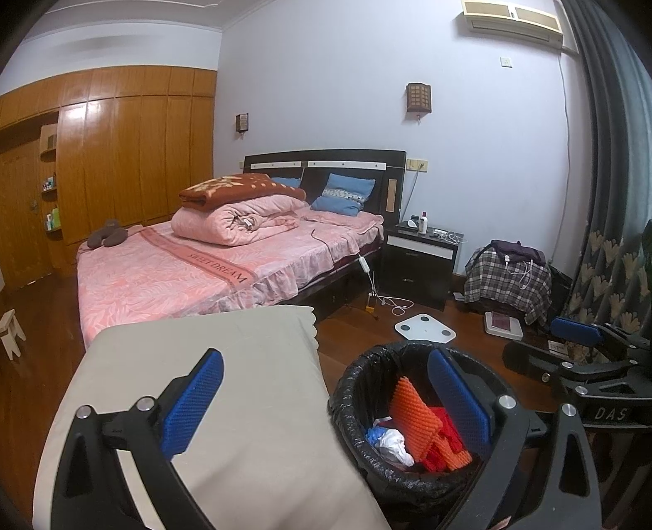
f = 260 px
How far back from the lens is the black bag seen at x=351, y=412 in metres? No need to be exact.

0.3 meters.

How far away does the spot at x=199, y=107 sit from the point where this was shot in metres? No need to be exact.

2.8 meters.

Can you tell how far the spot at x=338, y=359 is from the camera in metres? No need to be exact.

1.2 meters.

